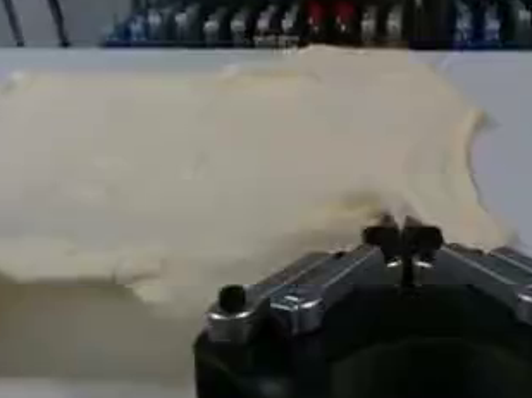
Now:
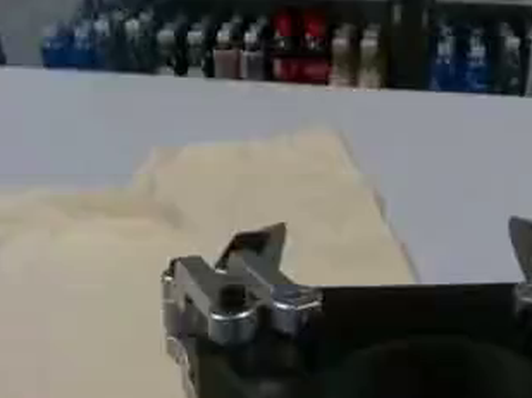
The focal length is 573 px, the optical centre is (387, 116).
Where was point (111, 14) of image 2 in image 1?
[161, 10]
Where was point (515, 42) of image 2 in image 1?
[526, 15]
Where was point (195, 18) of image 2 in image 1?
[236, 8]
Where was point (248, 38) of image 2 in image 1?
[285, 24]
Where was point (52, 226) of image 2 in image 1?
[196, 151]
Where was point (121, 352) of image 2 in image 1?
[268, 216]
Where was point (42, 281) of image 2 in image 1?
[202, 182]
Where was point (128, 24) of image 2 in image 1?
[177, 18]
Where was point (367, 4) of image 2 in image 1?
out of view
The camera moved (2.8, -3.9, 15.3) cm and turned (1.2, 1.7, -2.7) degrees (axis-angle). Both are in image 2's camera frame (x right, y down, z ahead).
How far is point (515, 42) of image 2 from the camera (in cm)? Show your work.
Same point in image 1: (526, 15)
Lens distortion: small
Without the rotation = (526, 15) rotated by (-1.2, -1.7, 2.7) degrees = (512, 34)
Shift in y = 34 - 42 = -8 px, too small to triangulate
Depth by eye ≈ 136.7 cm
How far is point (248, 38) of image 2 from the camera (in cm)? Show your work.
Same point in image 1: (285, 24)
Lens distortion: small
Without the rotation = (285, 24) rotated by (-1.2, -1.7, 2.7) degrees = (272, 31)
Shift in x = 272 - 248 = 24 px
Pixels from centre = 272 - 387 = -115 px
Depth = (focal length * move right - pixels from centre * move ahead) / shift = (573 * 2.8 - (-115) * 15.3) / 24 = (1604.4 - (-1759.5)) / 24 = 3363.9 / 24 = 140.2 cm
